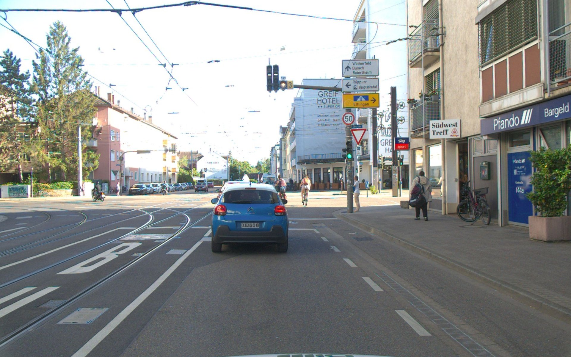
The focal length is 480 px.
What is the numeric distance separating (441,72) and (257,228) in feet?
35.9

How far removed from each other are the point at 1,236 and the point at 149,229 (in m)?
4.20

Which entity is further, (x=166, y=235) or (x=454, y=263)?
(x=166, y=235)

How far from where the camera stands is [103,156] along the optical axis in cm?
6792

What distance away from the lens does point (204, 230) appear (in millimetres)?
14897

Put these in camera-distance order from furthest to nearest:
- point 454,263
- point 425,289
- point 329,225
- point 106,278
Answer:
point 329,225 > point 454,263 > point 106,278 > point 425,289

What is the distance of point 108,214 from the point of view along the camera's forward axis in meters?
23.2

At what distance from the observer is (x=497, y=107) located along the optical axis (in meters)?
12.5

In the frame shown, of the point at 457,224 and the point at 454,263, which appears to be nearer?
the point at 454,263

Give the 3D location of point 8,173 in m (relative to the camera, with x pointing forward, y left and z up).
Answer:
(66.44, 38.96, 0.32)

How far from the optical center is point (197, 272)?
8.27m

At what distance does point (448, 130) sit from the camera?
16293 millimetres

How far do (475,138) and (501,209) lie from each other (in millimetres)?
2806

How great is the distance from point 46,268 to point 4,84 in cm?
5649

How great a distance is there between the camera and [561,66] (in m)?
9.97

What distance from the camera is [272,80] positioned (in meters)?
21.7

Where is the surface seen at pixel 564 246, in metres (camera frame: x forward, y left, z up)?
(9.26, -5.30, -1.30)

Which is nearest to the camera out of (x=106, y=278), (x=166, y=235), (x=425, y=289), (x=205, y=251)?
(x=425, y=289)

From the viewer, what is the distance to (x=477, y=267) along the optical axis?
25.5 ft

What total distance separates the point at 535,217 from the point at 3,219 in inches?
850

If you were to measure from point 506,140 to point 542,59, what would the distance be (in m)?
3.27

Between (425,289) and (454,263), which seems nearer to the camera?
(425,289)

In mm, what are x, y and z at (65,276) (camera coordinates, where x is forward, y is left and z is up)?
(7871, 3687, -1577)
